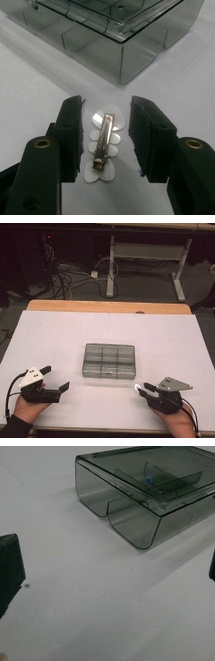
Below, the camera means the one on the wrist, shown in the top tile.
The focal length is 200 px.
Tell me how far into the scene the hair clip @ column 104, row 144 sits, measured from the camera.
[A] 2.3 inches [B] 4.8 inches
[B] 4.8 inches
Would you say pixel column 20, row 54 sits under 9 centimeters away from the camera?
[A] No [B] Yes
[A] No
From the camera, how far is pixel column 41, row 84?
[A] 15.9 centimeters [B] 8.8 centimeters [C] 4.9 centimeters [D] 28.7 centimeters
[A] 15.9 centimeters
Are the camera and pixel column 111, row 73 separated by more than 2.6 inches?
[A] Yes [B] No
[A] Yes
